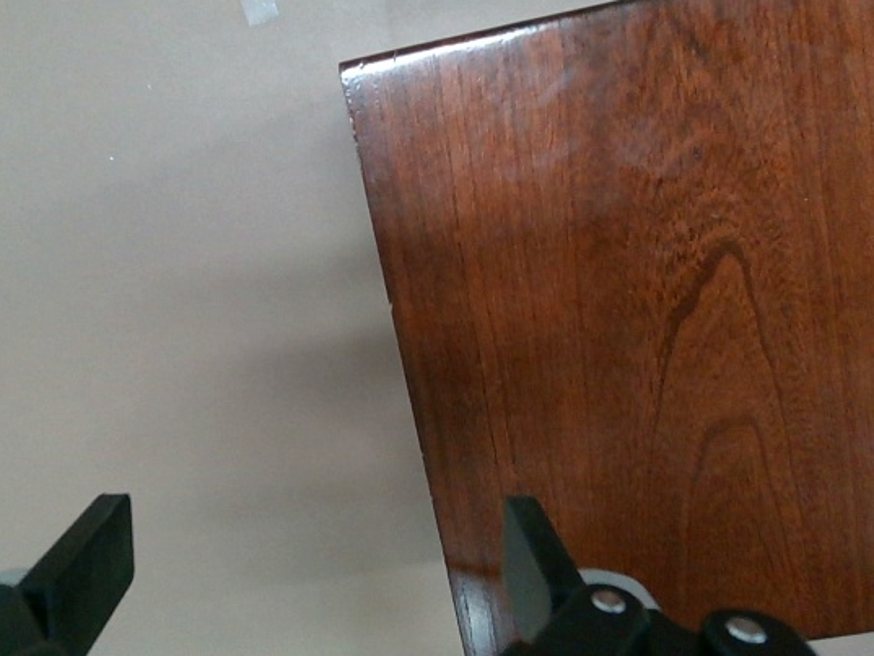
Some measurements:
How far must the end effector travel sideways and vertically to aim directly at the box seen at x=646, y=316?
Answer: 14.6cm to the right, 3.0cm up
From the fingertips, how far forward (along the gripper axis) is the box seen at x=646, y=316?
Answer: 13.4cm
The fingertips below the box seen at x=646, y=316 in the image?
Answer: yes
